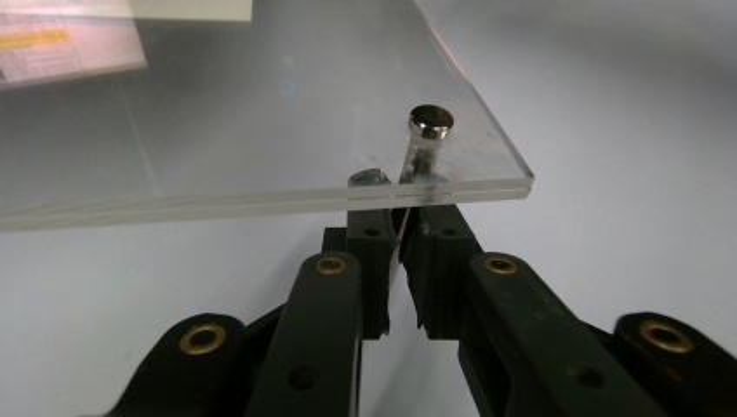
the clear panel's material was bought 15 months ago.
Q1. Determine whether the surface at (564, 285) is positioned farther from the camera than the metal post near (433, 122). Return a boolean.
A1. True

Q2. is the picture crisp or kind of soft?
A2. it's kind of soft and a bit grainy.

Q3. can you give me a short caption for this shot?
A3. a black robot gripper reaching toward a shiny metal standoff at the corner of a clear panel.

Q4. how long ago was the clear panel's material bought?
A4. it was bought 15 months ago.

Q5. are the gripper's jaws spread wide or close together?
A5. the jaws are close together, with just a narrow gap between the tips.

